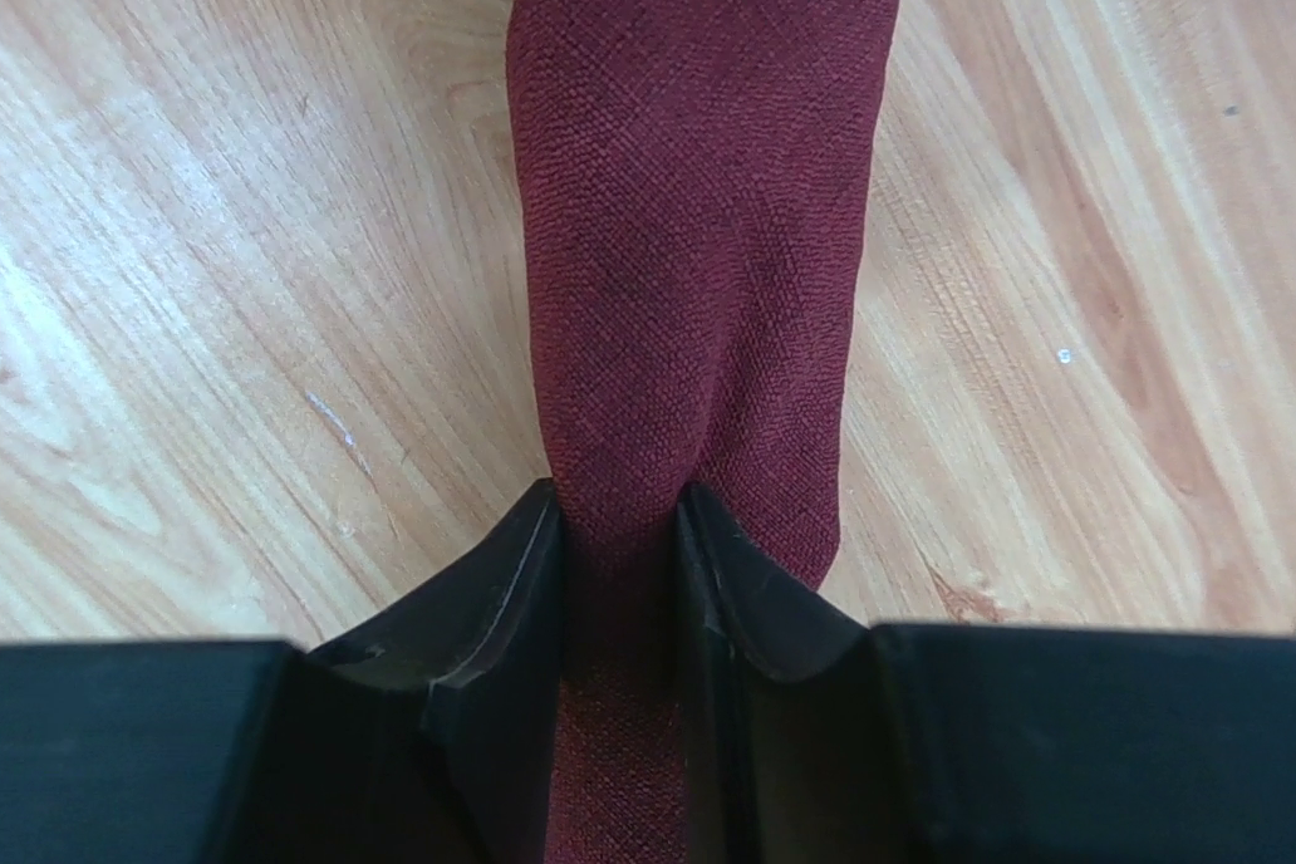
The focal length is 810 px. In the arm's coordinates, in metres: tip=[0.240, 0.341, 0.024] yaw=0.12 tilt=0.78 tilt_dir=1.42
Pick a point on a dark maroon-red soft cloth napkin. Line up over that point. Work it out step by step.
Dark maroon-red soft cloth napkin: pixel (696, 68)
Going straight down, the gripper lands at: (613, 502)
Error right in the picture: about 0.009 m
Error up in the picture: about 0.072 m
Picture right, in the arm's axes = (cos(yaw), sin(yaw)) = (cos(0.12), sin(0.12)) = (0.993, 0.120)
Picture up, in the arm's axes = (-sin(yaw), cos(yaw)) = (-0.120, 0.993)
Move = error right * picture right + error up * picture up = 0.009 * (0.993, 0.120) + 0.072 * (-0.120, 0.993) = (0.000, 0.073) m
Target = tip + move = (0.240, 0.341) + (0.000, 0.073) = (0.240, 0.414) m
Distance to move = sqrt(0.000^2 + 0.073^2) = 0.073 m
Lined up before moving (within 0.02 m)? 0.073 >= 0.02, so no
